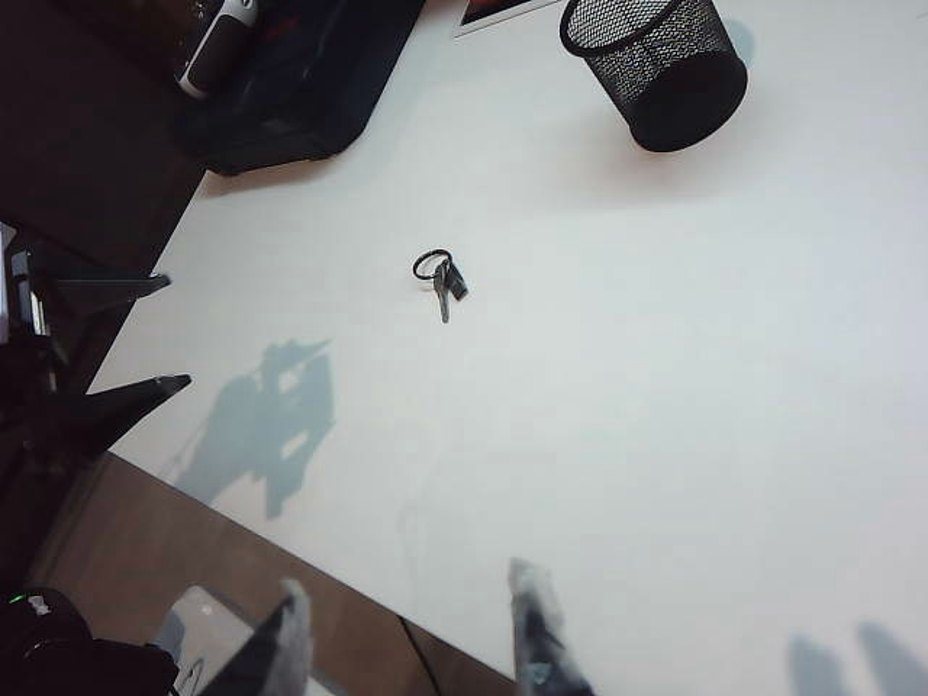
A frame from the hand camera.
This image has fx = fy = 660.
For the jaws to reach the basket @ (656, 65), they need to travel 115 millimetres right, 15 millimetres up and 380 millimetres forward.
